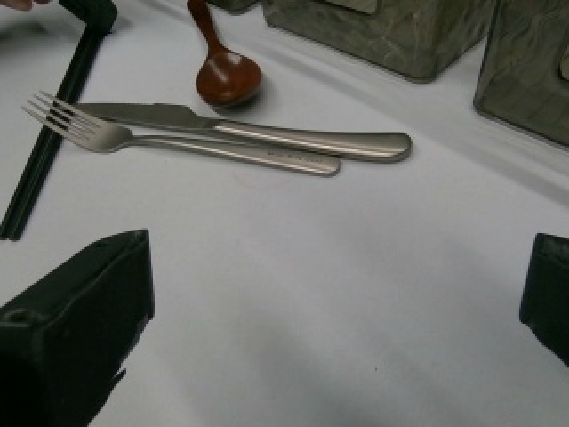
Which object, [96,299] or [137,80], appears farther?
[137,80]

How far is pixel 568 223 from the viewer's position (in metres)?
0.154

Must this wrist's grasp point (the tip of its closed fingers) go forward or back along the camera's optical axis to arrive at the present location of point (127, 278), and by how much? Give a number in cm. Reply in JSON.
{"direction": "back", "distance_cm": 3.8}

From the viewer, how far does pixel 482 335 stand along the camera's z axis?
13.4 cm

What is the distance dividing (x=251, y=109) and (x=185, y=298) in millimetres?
124

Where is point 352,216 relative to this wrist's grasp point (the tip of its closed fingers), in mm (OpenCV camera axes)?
(19, -5, 63)

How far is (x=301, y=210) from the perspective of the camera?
18.3 cm

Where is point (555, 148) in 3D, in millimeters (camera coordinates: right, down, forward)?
(129, -31, 178)

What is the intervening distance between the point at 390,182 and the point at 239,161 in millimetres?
81

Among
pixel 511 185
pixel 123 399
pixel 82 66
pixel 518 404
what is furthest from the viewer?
pixel 82 66

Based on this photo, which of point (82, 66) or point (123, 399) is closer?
point (123, 399)

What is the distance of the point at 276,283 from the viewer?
162 mm

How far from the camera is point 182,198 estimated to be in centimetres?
20.2

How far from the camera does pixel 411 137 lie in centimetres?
19.9

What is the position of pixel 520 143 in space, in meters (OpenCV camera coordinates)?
(0.115, -0.034, 0.184)

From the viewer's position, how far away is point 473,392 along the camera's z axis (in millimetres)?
124

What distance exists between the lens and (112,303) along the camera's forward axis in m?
0.069

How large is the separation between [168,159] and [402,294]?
14.9 cm

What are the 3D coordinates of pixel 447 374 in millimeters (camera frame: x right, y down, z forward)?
(55, 55, 129)

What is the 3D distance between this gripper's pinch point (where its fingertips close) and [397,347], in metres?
0.056

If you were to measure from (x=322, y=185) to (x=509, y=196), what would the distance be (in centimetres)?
8.4

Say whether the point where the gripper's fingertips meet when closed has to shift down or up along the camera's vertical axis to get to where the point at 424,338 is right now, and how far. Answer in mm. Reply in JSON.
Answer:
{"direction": "down", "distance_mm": 39}

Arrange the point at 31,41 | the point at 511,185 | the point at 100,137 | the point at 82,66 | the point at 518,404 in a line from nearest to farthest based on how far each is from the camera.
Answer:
the point at 518,404, the point at 511,185, the point at 100,137, the point at 82,66, the point at 31,41

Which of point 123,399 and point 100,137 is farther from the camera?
point 100,137

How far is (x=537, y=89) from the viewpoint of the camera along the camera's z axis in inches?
6.71

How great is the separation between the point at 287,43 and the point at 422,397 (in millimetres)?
241

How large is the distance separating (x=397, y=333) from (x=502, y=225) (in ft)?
0.218
